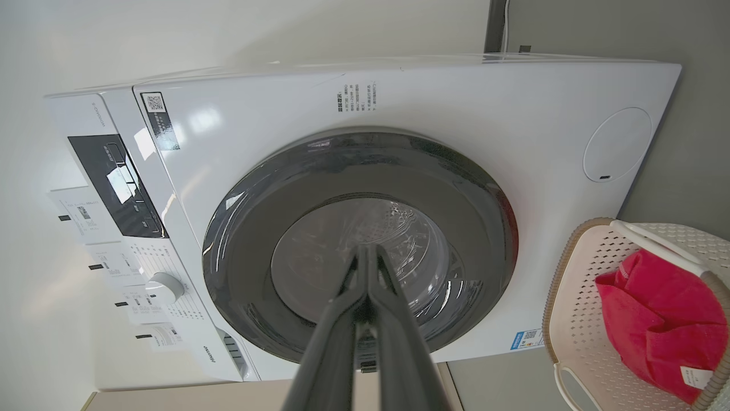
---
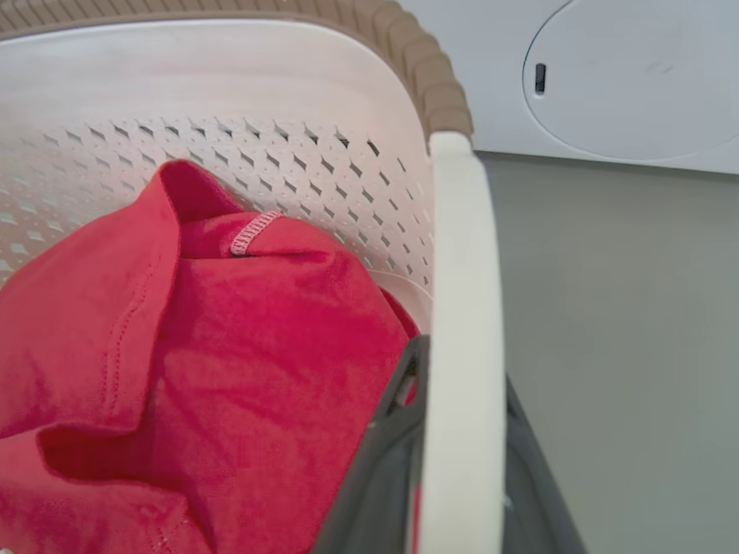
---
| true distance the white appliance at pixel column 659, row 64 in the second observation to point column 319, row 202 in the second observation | 0.16 meters |
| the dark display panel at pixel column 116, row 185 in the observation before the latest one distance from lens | 0.41 meters |
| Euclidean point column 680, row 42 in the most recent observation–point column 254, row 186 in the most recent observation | 0.19 meters |
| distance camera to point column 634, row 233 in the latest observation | 0.27 meters |
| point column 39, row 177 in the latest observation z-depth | 0.23 meters |
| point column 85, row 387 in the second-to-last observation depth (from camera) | 1.50 meters |
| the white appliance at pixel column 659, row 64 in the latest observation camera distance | 0.18 meters |
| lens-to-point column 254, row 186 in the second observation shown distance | 0.21 meters |
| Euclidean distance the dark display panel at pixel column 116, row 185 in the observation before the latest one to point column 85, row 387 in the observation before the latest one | 1.90 meters |
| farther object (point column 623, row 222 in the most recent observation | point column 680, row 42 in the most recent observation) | point column 623, row 222 in the most recent observation |
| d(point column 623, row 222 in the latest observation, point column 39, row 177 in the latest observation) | 0.32 meters |
